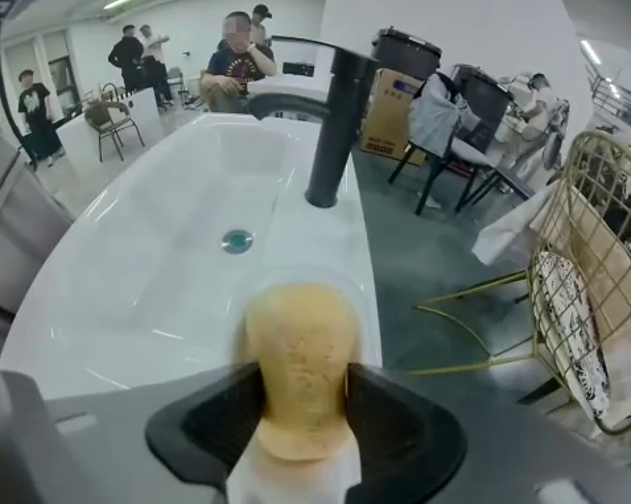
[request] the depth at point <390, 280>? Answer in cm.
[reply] approximately 82.9 cm
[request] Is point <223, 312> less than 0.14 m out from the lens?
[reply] no
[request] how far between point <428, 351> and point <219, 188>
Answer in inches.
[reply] approximately 34.3 in
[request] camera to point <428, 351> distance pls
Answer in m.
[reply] approximately 0.653 m
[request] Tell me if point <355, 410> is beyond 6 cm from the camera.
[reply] yes
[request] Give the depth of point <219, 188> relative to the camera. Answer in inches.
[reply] approximately 17.1 in
